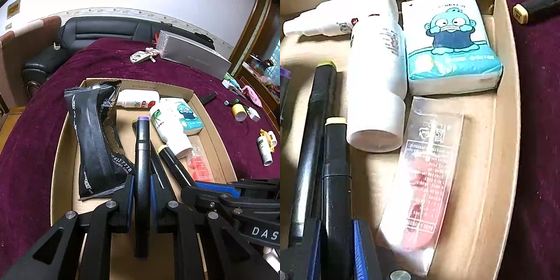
### what depth is the surface at (408, 164) at
Tell me briefly.
Its depth is about 13.9 cm.

### Please give distance of the white bottle located at (376, 82) from the tissue pack located at (451, 43). Tell me briefly.
Around 5.1 cm, point to point.

### Quick one: depth of the surface at (409, 239)? Tell me briefly.
About 12.4 cm from the camera.

